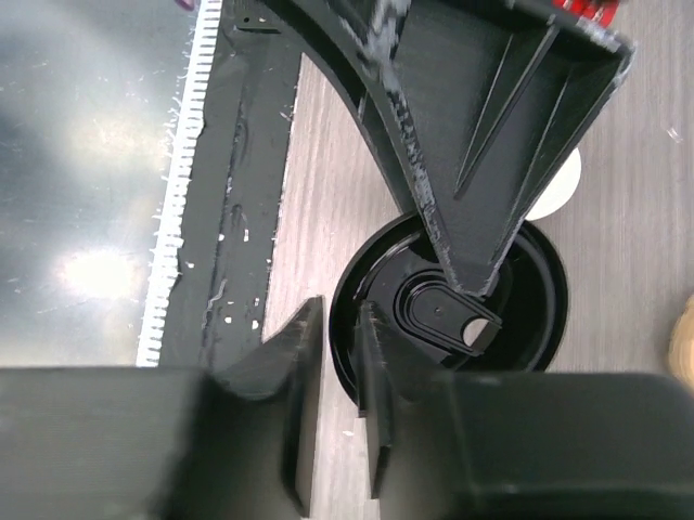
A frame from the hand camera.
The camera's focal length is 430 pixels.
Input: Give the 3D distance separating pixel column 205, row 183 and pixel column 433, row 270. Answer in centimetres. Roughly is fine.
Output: About 36 cm, straight-line.
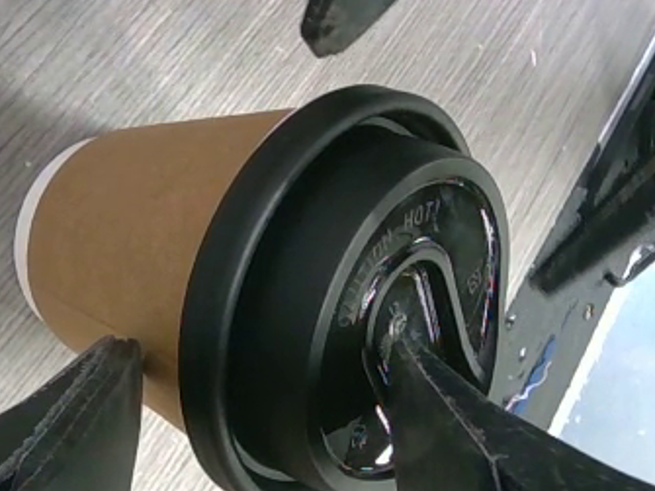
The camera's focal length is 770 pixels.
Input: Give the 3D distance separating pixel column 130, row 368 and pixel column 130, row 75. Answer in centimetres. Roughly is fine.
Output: About 11 cm, straight-line.
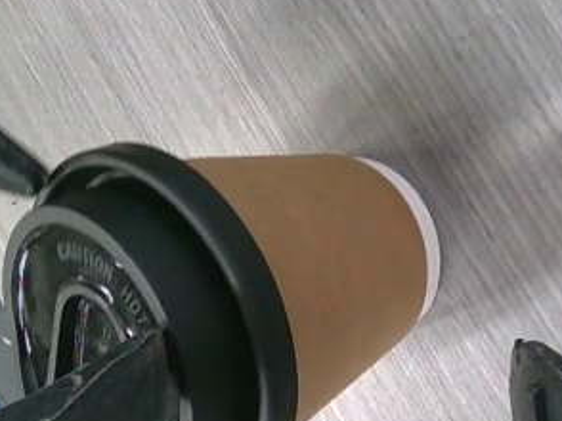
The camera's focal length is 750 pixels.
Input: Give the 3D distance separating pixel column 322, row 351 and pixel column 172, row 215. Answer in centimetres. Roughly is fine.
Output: About 4 cm, straight-line.
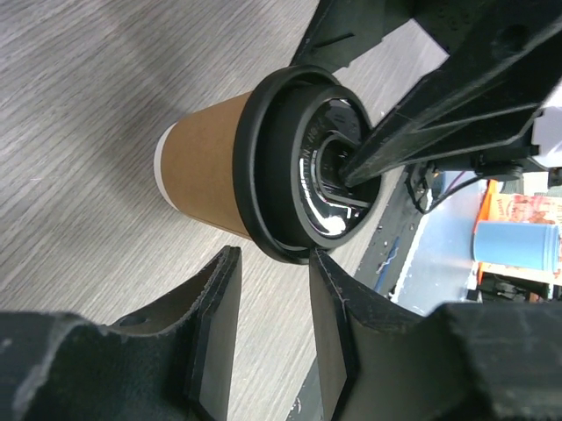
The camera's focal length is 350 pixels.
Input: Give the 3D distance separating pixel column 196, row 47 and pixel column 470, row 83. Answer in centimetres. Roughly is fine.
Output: About 16 cm, straight-line.
